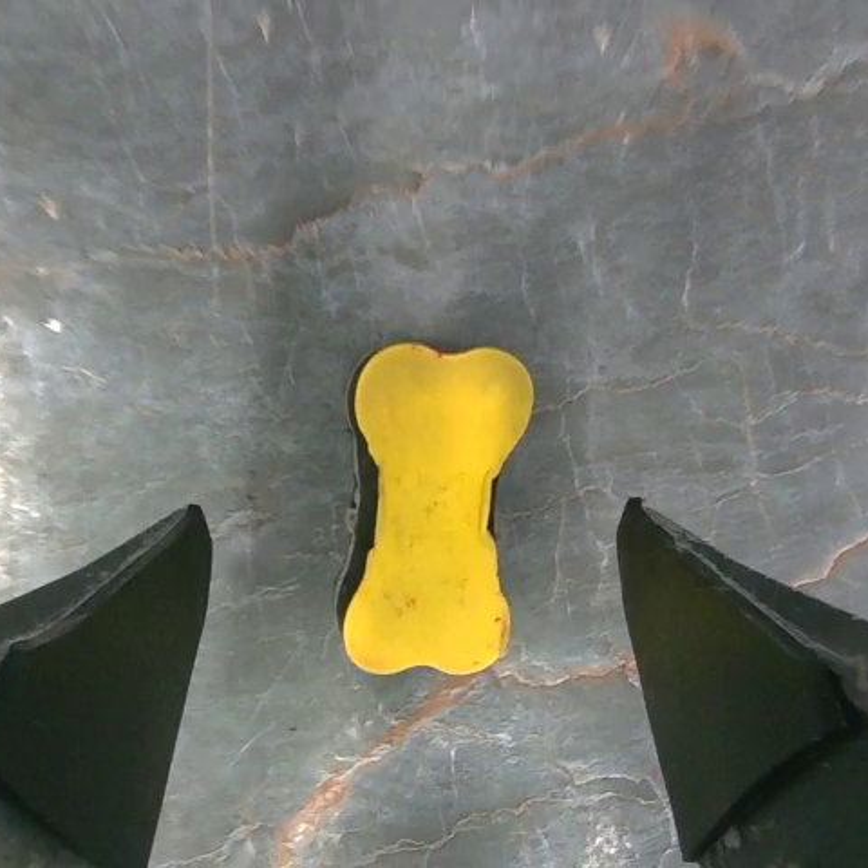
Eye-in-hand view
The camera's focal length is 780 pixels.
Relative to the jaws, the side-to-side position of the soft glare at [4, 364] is 0.086 meters to the left.
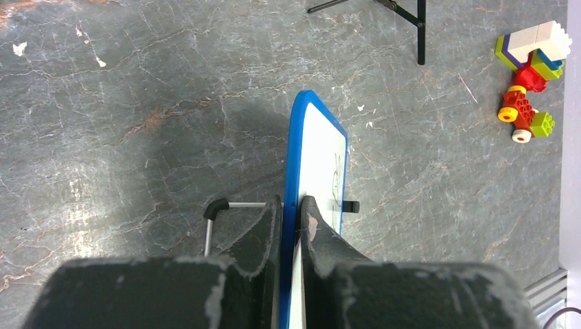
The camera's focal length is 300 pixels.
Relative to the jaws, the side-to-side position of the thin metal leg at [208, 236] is 0.077 meters to the left.
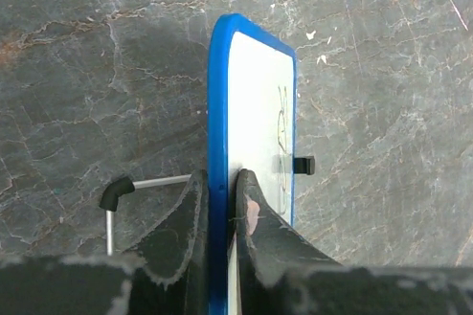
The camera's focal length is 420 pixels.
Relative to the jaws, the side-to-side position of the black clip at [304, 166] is 0.062 meters to the right.
